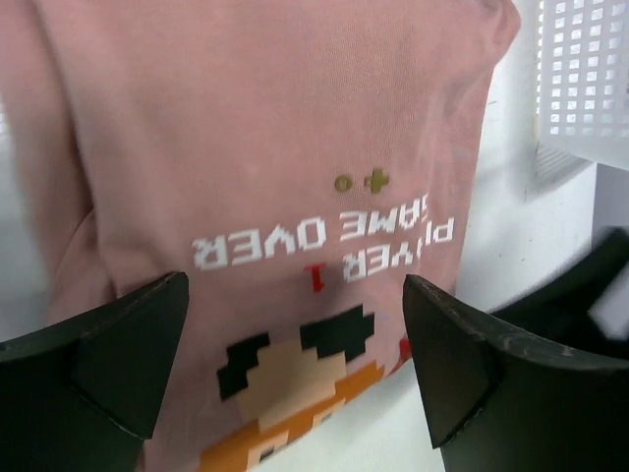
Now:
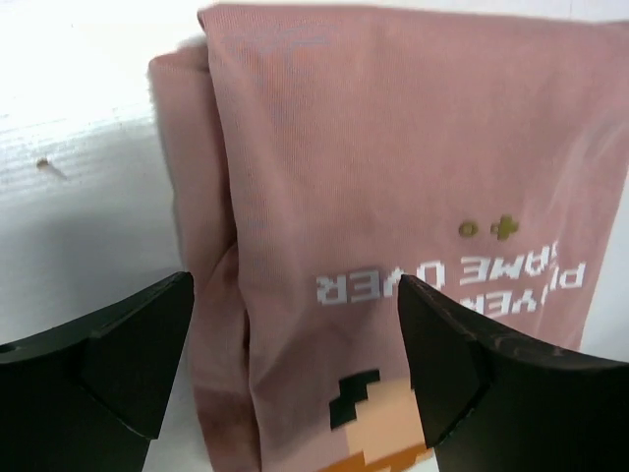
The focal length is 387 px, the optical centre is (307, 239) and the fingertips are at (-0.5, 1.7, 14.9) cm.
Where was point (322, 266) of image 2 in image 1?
[198, 229]
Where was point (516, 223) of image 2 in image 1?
[387, 176]
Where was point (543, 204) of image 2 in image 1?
[409, 157]
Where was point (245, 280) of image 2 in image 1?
[109, 250]
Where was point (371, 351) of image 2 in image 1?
[258, 314]
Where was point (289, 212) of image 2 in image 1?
[158, 170]
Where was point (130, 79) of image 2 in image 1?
out of view
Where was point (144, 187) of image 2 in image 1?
out of view
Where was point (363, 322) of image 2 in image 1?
[246, 284]
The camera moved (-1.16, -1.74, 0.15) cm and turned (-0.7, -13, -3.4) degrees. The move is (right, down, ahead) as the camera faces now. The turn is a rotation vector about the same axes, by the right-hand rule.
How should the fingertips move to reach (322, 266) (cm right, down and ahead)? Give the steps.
Same point in image 1: (198, 229)
Lens distortion: small
With the camera's turn undone = (198, 229) rotated by (0.7, 13, 3.4) degrees = (289, 221)
Shift in y = 221 − 266 = -45 px
Pixels from centre = 221 − 239 = -18 px
Depth = (focal length × move down − pixels from centre × move ahead) ÷ shift = (387 × (-1.74) − (-18) × 0.15) ÷ (-45) = (-673.38 − (-2.7)) ÷ (-45) = -670.68 ÷ (-45) = 14.9 cm
Right of the camera = (x − centre x) × depth ÷ focal length = (322 − 307) × 14.9 ÷ 387 = 0.6 cm
Down from the camera = (y − centre y) × depth ÷ focal length = (266 − 239) × 14.9 ÷ 387 = 1.0 cm
From the fingertips = (right, down, depth) − fingertips = (0.6, 1.0, 14.9) − (-0.5, 1.7, 14.9) = (1.1, -0.7, 0.0) cm
Between the fingers? yes
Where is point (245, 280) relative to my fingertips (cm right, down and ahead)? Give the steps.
Same point in image 1: (109, 250)
Lens distortion: small
With the camera's turn undone = (109, 250) rotated by (0.7, 13, 3.4) degrees = (210, 236)
Shift in y = 236 − 280 = -44 px
Pixels from centre = 236 − 239 = -3 px
Depth = (focal length × move down − pixels from centre × move ahead) ÷ shift = (387 × (-1.74) − (-3) × 0.15) ÷ (-44) = (-673.38 − (-0.45)) ÷ (-44) = -672.93 ÷ (-44) = 15.3 cm
Right of the camera = (x − centre x) × depth ÷ focal length = (245 − 307) × 15.3 ÷ 387 = -2.5 cm
Down from the camera = (y − centre y) × depth ÷ focal length = (280 − 239) × 15.3 ÷ 387 = 1.6 cm
From the fingertips = (right, down, depth) − fingertips = (-2.5, 1.6, 15.3) − (-0.5, 1.7, 14.9) = (-2.0, -0.1, 0.4) cm
Between the fingers? yes
